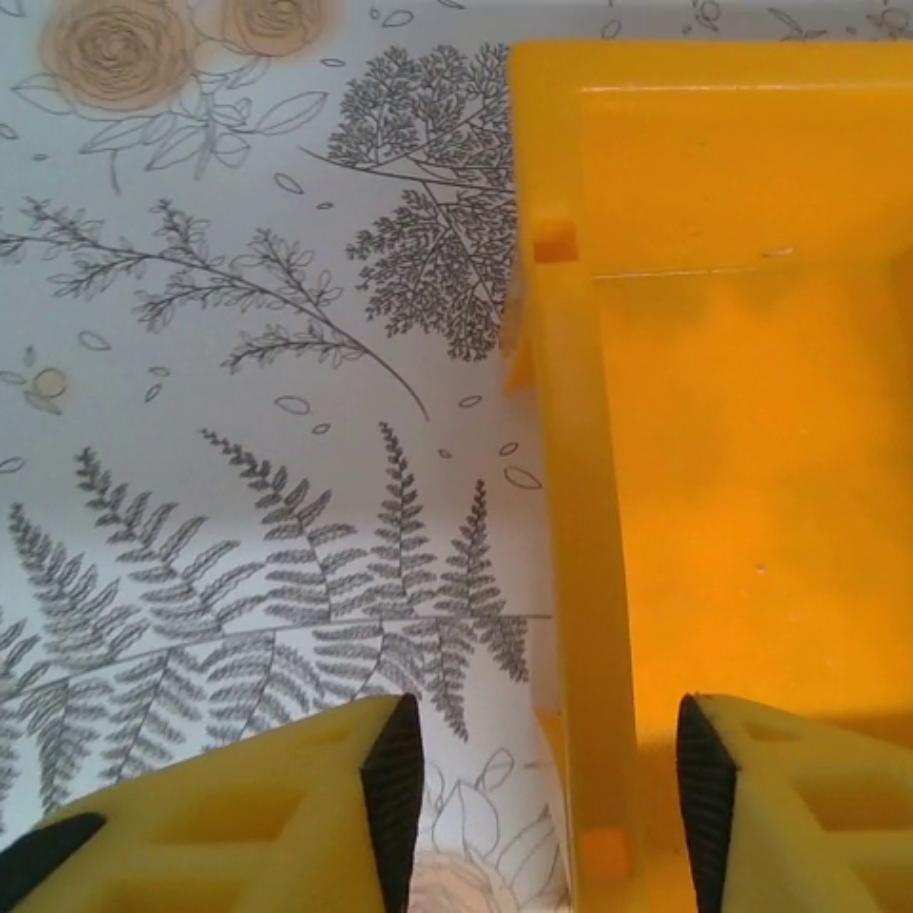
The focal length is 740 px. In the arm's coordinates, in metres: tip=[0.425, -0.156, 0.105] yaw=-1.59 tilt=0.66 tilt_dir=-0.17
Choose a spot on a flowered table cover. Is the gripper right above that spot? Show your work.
Flowered table cover: pixel (231, 466)
Spot straight below the gripper: (507, 673)
Offset right in the picture ≈ -0.068 m
Offset up in the picture ≈ 0.050 m
Picture right, in the arm's axes = (cos(yaw), sin(yaw)) = (cos(-1.59), sin(-1.59)) = (-0.019, -1.000)
Picture up, in the arm's axes = (-sin(yaw), cos(yaw)) = (1.000, -0.019)
Move = offset right * picture right + offset up * picture up = -0.068 * (-0.019, -1.000) + 0.050 * (1.000, -0.019) = (0.051, 0.067) m
Target = tip + move = (0.425, -0.156) + (0.051, 0.067) = (0.476, -0.089) m
Length of the move = sqrt(0.051^2 + 0.067^2) = 0.084 m
Lined up (within 0.02 m)? 0.084 >= 0.02, so no
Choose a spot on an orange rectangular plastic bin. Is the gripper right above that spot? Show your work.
Orange rectangular plastic bin: pixel (822, 337)
Spot straight below the gripper: (507, 673)
Offset right in the picture ≈ 0.084 m
Offset up in the picture ≈ 0.085 m
Picture right, in the arm's axes = (cos(yaw), sin(yaw)) = (cos(-1.59), sin(-1.59)) = (-0.019, -1.000)
Picture up, in the arm's axes = (-sin(yaw), cos(yaw)) = (1.000, -0.019)
Move = offset right * picture right + offset up * picture up = 0.084 * (-0.019, -1.000) + 0.085 * (1.000, -0.019) = (0.083, -0.086) m
Target = tip + move = (0.425, -0.156) + (0.083, -0.086) = (0.508, -0.242) m
Length of the move = sqrt(0.083^2 + (-0.086)^2) = 0.120 m
Lined up (within 0.02 m)? 0.120 >= 0.02, so no
